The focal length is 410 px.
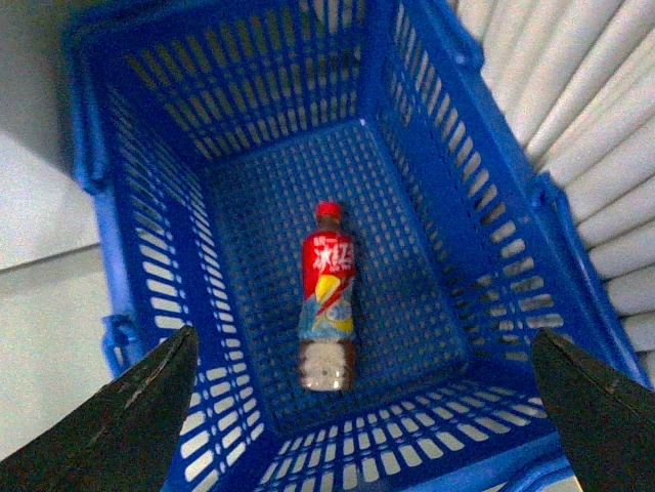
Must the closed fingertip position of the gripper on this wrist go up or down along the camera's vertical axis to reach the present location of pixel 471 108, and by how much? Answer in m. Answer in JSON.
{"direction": "up", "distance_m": 0.131}

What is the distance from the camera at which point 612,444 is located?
0.245ft

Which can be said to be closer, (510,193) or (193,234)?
(510,193)

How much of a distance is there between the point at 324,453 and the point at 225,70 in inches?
15.83

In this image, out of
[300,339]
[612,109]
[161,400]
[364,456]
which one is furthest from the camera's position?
[300,339]

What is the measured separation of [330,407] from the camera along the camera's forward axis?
477mm

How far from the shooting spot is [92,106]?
33.3cm

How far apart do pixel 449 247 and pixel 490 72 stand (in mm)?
195

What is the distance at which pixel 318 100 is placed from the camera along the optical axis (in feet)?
1.727

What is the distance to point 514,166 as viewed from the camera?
0.937 ft

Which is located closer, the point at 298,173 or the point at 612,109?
the point at 612,109

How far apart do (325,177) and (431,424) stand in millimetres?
338

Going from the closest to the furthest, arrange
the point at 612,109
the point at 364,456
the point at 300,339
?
the point at 612,109, the point at 364,456, the point at 300,339

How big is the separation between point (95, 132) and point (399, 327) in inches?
14.78

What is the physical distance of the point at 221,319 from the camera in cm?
45.5

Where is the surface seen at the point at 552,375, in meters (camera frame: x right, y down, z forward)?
(0.050, 0.028, 0.091)

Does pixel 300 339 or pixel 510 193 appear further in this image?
pixel 300 339

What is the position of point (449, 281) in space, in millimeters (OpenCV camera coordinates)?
(146, 36, 486)

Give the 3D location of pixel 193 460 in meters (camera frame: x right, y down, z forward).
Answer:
(-0.102, 0.160, 0.309)

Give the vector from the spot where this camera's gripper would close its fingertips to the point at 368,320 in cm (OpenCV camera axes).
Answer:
(4.3, 6.3, 40.2)

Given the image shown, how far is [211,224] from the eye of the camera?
529 mm

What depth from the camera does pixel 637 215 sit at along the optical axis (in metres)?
0.234

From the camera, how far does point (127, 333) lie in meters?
0.281

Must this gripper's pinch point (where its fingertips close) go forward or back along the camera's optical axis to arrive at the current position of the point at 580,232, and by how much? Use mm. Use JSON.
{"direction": "forward", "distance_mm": 178}

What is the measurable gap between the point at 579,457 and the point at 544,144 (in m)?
0.260

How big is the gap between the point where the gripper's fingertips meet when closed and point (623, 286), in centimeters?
23.5

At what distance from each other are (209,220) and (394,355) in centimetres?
28.8
